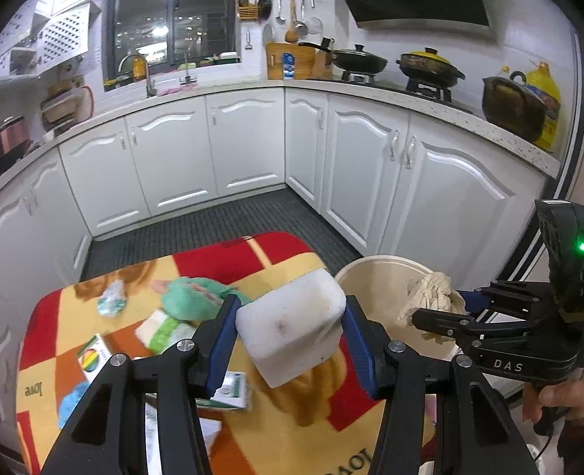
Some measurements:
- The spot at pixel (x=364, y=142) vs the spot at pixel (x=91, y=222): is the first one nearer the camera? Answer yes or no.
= Yes.
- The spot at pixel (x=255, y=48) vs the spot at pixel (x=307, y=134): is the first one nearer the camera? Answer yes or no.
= No.
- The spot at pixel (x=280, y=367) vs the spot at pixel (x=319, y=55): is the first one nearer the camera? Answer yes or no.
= Yes.
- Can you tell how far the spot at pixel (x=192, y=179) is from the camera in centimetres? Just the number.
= 131.1
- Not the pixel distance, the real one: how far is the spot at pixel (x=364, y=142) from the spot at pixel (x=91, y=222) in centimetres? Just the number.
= 157.1
